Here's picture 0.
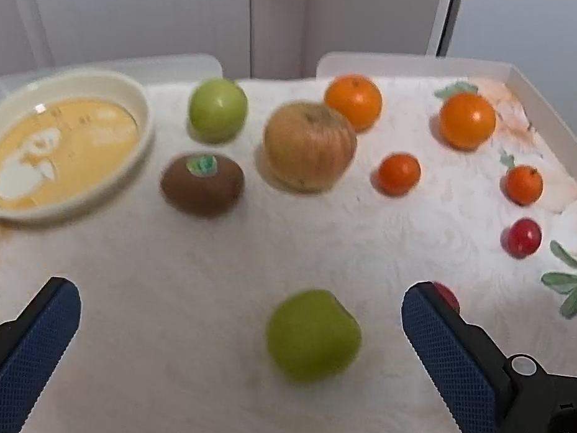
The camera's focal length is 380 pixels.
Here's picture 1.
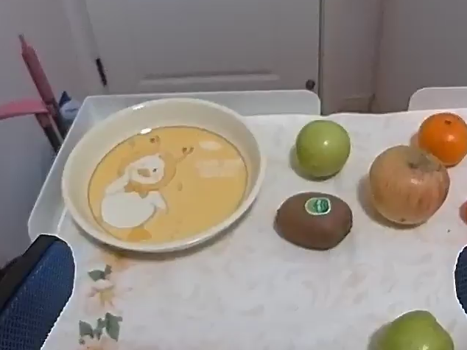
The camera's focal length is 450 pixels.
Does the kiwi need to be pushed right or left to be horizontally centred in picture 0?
right
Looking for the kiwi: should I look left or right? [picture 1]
right
